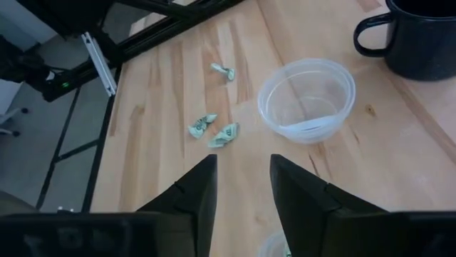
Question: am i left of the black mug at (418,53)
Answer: yes

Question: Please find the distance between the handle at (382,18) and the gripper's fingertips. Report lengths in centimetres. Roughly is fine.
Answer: roughly 25 centimetres

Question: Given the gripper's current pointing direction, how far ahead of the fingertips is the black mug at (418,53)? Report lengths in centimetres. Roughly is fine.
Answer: roughly 16 centimetres

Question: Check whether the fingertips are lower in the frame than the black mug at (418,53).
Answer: yes

